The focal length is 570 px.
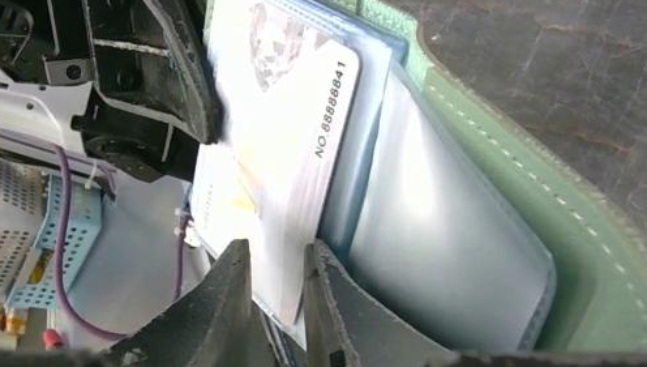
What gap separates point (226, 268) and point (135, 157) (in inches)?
14.82

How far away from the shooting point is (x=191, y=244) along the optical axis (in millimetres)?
569

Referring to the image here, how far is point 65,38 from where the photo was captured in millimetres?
221

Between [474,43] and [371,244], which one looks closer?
[371,244]

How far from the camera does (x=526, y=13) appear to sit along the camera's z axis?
1.070ft

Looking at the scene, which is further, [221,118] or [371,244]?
[221,118]

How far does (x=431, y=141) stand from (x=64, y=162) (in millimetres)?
704

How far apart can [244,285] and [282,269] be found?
44mm

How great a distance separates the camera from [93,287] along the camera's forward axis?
78.9 cm

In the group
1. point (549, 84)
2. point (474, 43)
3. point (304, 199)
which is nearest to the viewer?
point (304, 199)

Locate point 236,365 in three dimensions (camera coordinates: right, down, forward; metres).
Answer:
(-0.015, 0.031, 0.096)

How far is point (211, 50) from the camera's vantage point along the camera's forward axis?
170 mm

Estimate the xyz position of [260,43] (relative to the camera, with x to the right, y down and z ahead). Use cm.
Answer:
(-1.7, -3.7, 15.1)

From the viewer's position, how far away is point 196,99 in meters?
0.17

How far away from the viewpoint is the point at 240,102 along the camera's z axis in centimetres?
16.2

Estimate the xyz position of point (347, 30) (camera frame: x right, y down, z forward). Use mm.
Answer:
(5, -34, 126)

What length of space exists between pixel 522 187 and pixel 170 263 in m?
0.55

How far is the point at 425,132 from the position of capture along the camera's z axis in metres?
0.11

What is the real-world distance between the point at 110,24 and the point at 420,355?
0.18m

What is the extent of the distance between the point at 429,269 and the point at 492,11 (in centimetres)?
27.1

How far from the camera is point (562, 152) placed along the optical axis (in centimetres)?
28.4

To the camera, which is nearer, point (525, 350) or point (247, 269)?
point (525, 350)

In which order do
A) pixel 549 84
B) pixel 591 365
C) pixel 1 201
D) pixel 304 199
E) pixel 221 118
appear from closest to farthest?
pixel 591 365
pixel 304 199
pixel 221 118
pixel 549 84
pixel 1 201
